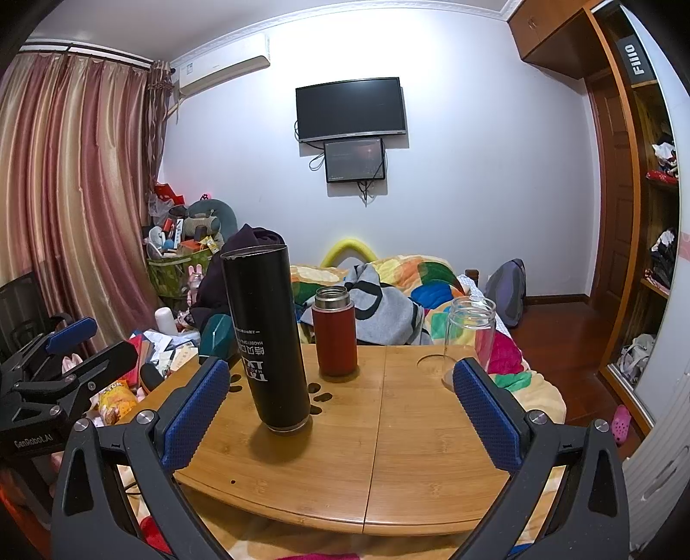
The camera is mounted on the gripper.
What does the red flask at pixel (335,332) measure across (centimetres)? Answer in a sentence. A gripper closing on the red flask at pixel (335,332) needs an opening of about 5.8 cm.
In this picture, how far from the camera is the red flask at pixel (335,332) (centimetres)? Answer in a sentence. The red flask at pixel (335,332) sits 36.5 cm from the camera.
